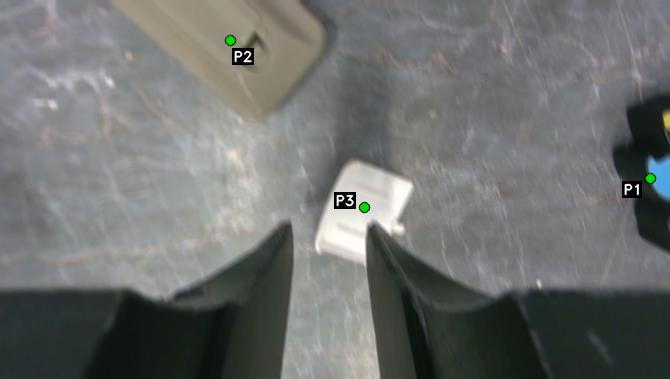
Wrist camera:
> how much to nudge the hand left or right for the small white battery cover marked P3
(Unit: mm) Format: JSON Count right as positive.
{"right_mm": 17}
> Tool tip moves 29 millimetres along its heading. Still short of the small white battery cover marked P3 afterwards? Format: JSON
{"value": false}
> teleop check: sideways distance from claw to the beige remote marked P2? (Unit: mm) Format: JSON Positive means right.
{"right_mm": -36}
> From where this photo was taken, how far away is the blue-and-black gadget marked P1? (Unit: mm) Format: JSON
{"value_mm": 141}
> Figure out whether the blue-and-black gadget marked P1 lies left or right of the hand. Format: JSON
{"value": "right"}
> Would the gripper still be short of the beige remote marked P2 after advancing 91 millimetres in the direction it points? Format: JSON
{"value": false}
